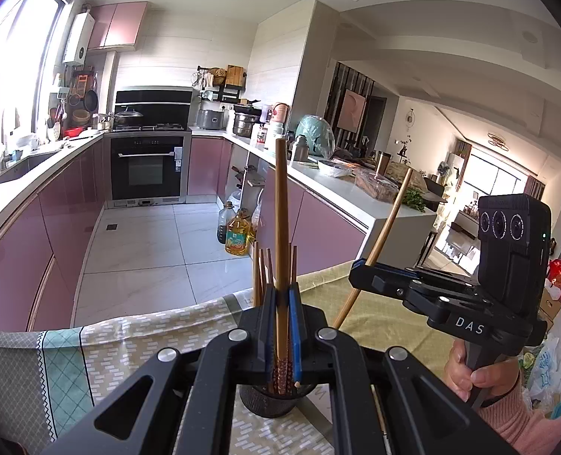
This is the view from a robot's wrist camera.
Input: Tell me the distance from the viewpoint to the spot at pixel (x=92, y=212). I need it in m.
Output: 1.47
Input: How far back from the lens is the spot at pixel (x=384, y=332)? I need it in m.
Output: 0.39
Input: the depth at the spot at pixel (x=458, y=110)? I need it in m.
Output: 2.76
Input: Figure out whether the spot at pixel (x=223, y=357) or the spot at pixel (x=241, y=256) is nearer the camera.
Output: spot at pixel (x=223, y=357)
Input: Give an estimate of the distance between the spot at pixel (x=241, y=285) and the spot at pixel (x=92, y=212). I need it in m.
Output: 1.44
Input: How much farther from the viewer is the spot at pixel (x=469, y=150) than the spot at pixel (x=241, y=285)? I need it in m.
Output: 3.09
